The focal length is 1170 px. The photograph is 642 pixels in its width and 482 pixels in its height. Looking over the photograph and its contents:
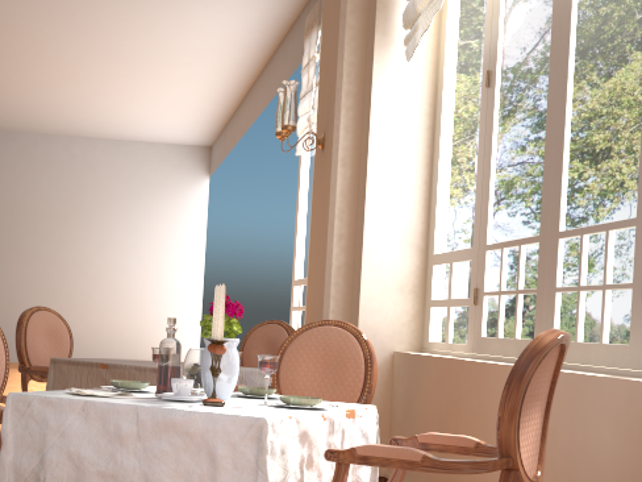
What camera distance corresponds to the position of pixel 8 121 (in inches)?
753

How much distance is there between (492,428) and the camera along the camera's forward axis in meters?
4.58

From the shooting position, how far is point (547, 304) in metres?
4.53

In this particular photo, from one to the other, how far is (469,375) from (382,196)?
155 centimetres

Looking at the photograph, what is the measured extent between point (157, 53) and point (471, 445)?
11.1 m

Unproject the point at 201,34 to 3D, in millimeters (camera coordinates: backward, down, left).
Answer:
(-12782, -2228, 1298)

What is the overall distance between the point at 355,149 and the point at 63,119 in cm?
1303

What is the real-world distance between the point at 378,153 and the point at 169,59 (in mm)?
8296

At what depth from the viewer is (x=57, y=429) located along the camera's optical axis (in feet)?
9.79

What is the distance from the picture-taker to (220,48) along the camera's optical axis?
1335 centimetres

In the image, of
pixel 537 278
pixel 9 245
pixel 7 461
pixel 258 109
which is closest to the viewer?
pixel 7 461

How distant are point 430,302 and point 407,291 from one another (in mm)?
164

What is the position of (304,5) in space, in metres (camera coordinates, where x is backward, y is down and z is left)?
(-11.48, -2.26, 0.17)

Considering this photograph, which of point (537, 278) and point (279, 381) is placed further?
point (537, 278)

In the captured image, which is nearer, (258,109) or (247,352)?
(247,352)

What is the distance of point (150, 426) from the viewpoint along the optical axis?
2879 mm

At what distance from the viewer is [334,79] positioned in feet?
21.2

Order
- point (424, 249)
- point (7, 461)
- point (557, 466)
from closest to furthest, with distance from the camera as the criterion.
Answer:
point (7, 461), point (557, 466), point (424, 249)

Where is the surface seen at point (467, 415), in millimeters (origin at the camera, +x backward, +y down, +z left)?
(-4896, 731, -613)

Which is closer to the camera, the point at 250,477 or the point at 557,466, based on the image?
the point at 250,477

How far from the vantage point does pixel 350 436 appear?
3281mm

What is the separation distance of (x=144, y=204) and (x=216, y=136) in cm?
196

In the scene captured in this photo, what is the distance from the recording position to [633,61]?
4.01 meters
